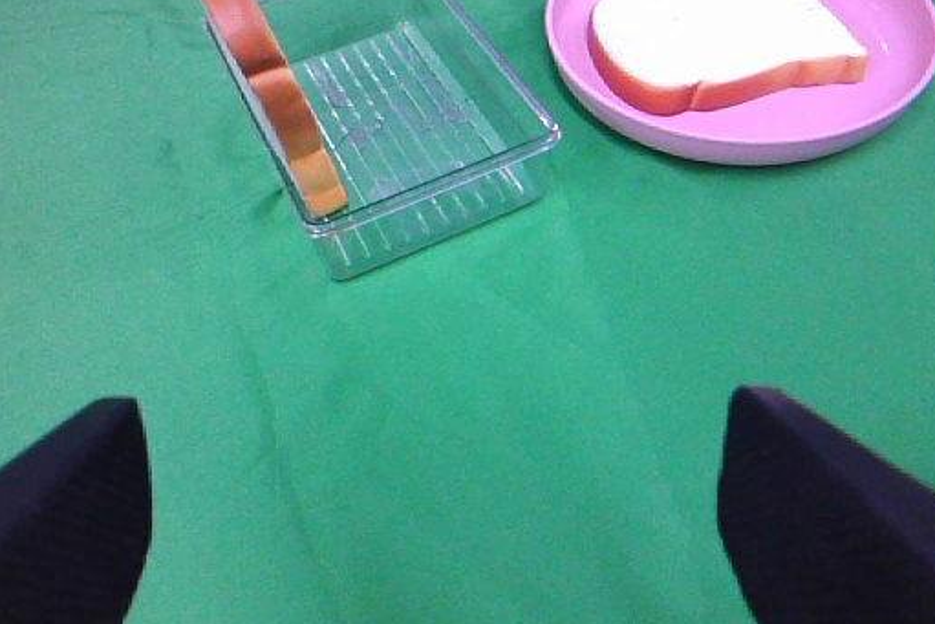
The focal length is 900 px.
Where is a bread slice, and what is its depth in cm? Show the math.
Location: (730, 30)
Opposite edges: (591, 56), (830, 10)
Span in the image = √((830 − 591)² + (56 − 10)²) = 243 px
True span ≈ 13.6 cm
Distance from the camera = focal length × true span / span in the image = 900 × 13.6 / 243 = 50.4 cm
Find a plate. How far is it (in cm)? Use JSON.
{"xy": [791, 125], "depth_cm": 48.5}
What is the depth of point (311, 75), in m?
0.55
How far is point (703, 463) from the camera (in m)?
0.37
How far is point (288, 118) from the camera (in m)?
0.42
